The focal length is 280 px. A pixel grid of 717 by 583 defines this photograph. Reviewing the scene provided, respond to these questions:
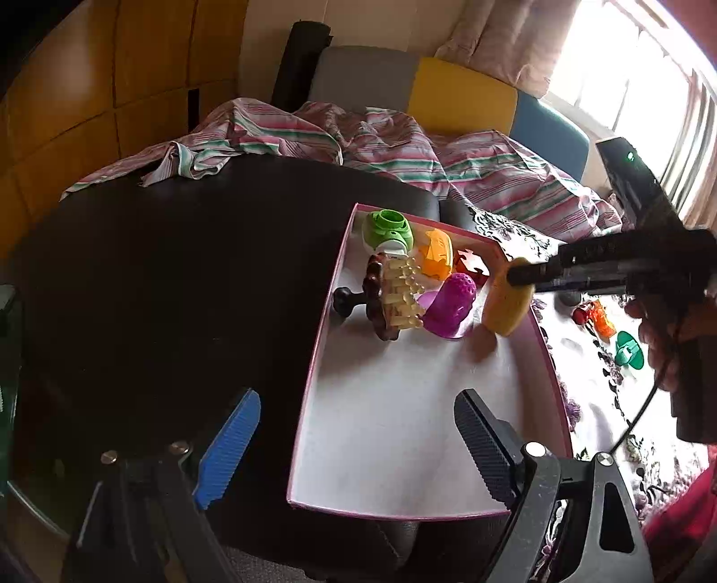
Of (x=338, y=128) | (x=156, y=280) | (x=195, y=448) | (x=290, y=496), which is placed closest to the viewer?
(x=195, y=448)

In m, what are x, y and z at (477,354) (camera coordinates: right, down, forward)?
(0.104, 0.035, 0.220)

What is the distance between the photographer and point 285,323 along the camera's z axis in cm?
22.1

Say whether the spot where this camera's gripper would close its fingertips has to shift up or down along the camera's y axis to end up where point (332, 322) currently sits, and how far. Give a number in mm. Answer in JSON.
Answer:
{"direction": "up", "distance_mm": 28}

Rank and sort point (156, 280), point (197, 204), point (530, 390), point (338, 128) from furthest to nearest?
point (338, 128), point (197, 204), point (156, 280), point (530, 390)

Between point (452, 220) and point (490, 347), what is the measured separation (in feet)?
0.87

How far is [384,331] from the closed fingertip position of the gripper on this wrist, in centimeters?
6.6

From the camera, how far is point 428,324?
0.23 metres

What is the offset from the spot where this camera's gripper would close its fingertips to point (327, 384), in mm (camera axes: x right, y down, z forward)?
(-19, 13, 50)

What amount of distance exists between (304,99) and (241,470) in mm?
1151

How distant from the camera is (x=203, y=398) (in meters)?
0.17

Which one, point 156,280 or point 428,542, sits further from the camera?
point 156,280

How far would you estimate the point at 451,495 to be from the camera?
13.9cm

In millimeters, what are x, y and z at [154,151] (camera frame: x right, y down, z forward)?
(-502, -402, 457)

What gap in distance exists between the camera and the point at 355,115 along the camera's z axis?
72.4cm

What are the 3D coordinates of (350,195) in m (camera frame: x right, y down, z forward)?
(-0.010, -0.183, 0.399)

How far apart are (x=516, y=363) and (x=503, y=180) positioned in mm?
597

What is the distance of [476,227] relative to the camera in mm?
395

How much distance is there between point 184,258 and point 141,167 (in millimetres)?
429

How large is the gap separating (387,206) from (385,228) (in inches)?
6.20

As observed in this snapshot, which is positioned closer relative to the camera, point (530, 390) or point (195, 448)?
point (195, 448)

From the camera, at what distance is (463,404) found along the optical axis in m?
0.10

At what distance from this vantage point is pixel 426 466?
0.497ft

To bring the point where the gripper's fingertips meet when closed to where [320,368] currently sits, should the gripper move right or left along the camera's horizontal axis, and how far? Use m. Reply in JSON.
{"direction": "left", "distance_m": 0.025}

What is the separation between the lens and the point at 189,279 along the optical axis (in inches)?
9.21

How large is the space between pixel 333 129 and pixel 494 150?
47.4 cm

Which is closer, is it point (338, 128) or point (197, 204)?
point (197, 204)
